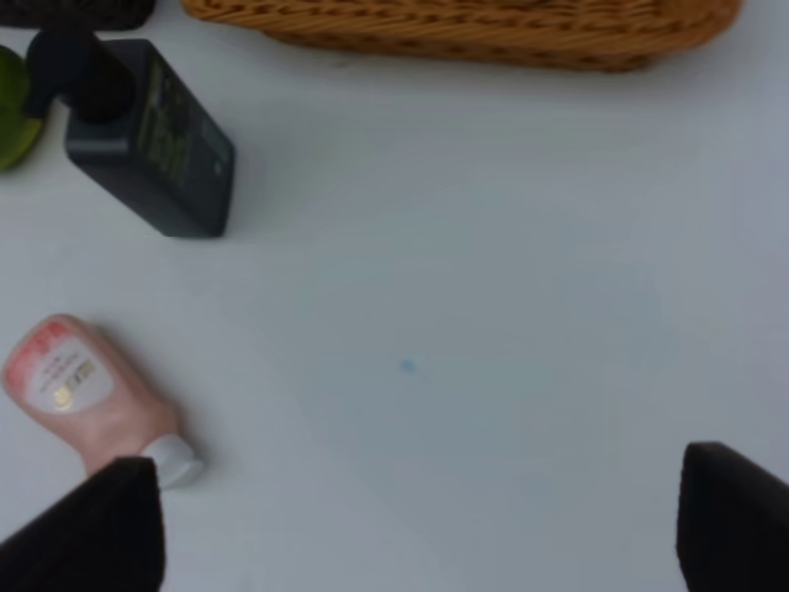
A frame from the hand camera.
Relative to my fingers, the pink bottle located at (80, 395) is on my left.
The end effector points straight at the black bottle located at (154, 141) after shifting 117 mm left and 9 mm up.
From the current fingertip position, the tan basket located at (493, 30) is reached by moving 46 mm right, 56 mm up and 299 mm forward.
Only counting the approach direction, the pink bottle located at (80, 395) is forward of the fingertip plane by 233 mm.
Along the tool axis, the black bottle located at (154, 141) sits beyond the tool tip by 256 mm.
